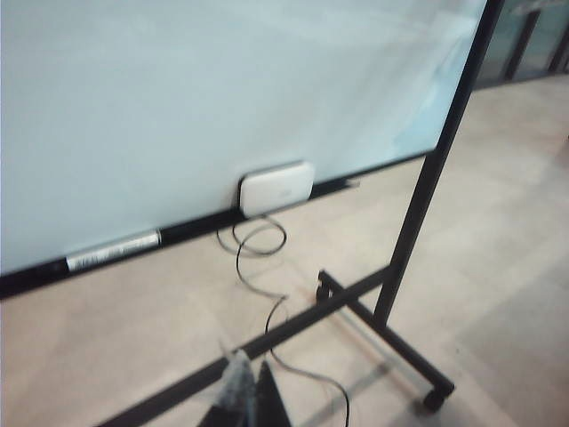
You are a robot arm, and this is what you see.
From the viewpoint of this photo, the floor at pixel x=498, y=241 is 186.0 centimetres away.
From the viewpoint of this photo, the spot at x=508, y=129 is 317.5 centimetres away.
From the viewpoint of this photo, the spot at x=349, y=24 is 55.9 centimetres away.
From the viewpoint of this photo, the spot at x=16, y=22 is 33.3 centimetres away.
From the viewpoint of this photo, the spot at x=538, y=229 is 198.1 centimetres away.
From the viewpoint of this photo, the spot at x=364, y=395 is 113.5 centimetres away.
